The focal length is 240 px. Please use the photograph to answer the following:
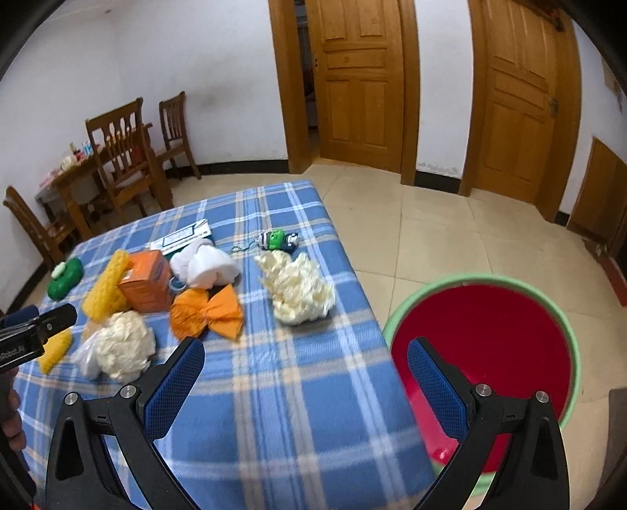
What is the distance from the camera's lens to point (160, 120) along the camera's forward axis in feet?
5.946

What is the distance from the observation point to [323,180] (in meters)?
1.737

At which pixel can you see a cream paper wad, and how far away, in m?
(299, 288), 0.175 m

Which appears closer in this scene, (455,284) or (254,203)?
(455,284)

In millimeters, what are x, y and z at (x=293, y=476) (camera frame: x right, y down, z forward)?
(-9, 128, 108)

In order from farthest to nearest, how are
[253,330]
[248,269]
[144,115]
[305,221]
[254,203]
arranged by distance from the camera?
[144,115] → [254,203] → [305,221] → [248,269] → [253,330]

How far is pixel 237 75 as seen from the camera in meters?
1.382

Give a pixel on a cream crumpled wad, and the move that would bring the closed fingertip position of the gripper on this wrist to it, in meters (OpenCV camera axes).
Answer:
(123, 349), offset (-0.145, 0.026, 0.012)

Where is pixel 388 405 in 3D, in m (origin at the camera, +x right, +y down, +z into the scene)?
(0.054, 0.092, 0.137)

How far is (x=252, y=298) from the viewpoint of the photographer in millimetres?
221

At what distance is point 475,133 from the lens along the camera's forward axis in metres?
1.153

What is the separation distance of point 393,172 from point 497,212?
89.3 centimetres

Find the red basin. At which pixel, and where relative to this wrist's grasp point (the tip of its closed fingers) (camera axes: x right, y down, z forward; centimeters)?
[486, 353], offset (28.4, 9.9, 16.3)

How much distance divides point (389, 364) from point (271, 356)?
0.291 ft

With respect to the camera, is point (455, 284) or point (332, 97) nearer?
point (455, 284)

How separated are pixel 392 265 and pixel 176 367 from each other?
1.040 meters

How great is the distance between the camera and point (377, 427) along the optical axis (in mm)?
127

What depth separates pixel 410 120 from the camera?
1289mm

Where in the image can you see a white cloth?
(205, 265)

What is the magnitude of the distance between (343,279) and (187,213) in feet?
0.985

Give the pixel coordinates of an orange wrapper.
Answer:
(207,310)

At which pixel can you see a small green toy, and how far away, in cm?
(278, 239), 26.1 cm

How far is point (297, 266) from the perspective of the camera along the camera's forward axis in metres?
0.194
